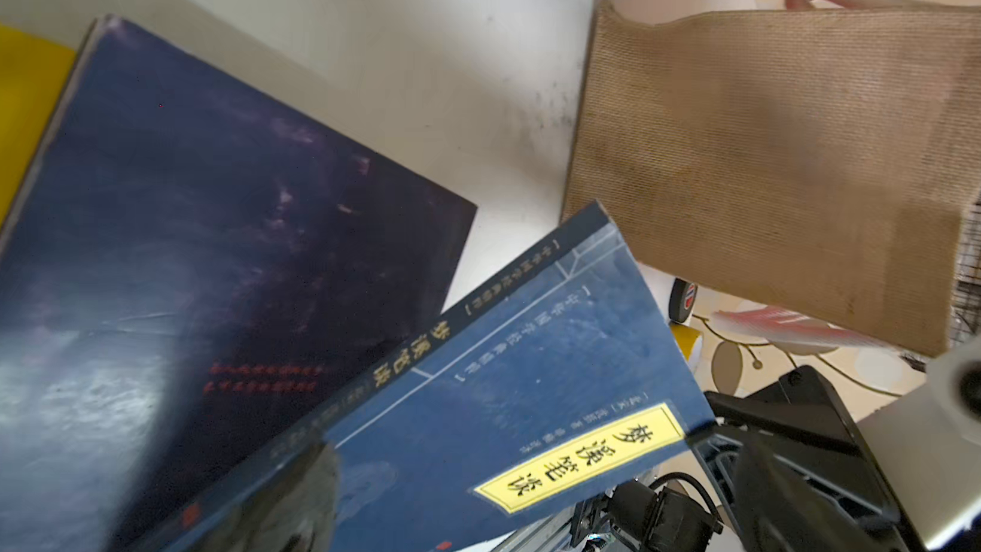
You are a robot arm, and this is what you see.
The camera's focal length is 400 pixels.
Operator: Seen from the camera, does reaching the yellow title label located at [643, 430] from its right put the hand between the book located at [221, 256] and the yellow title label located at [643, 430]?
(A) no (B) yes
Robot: A
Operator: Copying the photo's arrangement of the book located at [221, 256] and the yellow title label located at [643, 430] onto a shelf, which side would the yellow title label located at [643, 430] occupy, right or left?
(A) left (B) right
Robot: B
